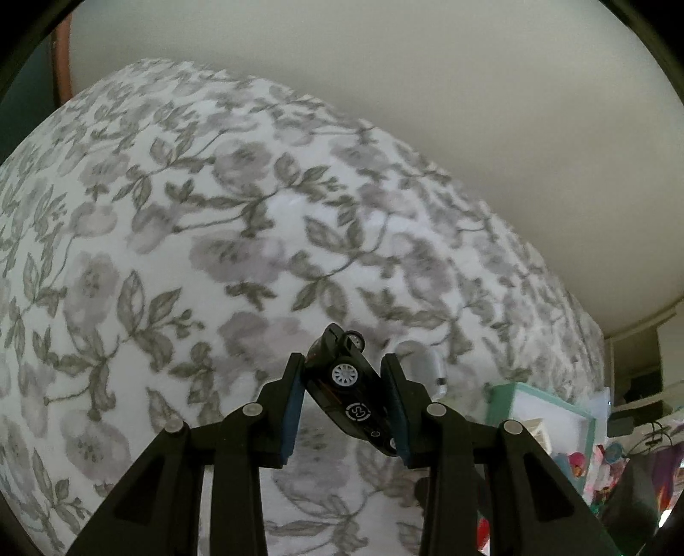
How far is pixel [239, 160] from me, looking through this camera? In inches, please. 8.9 in
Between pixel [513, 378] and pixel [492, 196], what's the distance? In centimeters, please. 28.3 cm
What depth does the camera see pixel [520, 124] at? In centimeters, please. 24.6 cm
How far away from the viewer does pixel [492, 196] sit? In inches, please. 13.9 in
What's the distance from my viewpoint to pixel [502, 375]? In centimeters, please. 22.9 cm
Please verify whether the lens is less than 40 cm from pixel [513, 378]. Yep
